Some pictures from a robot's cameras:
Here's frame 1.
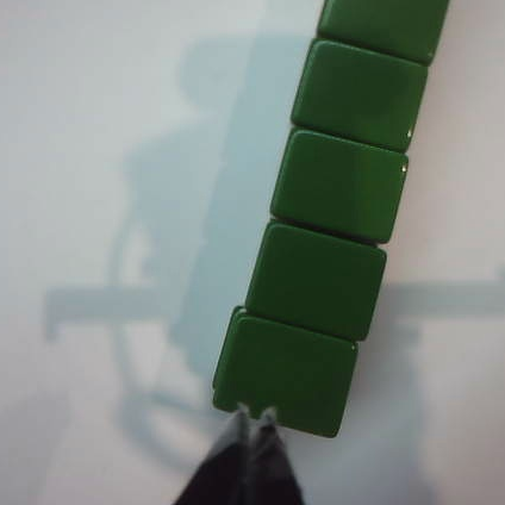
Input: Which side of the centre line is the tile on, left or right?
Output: right
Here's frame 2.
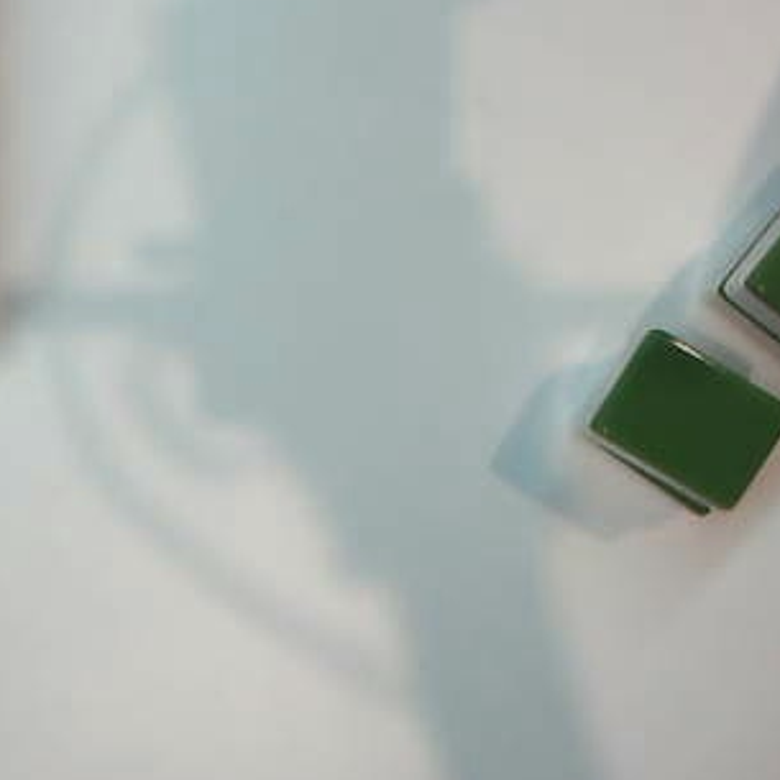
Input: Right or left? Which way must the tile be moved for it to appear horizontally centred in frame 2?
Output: left
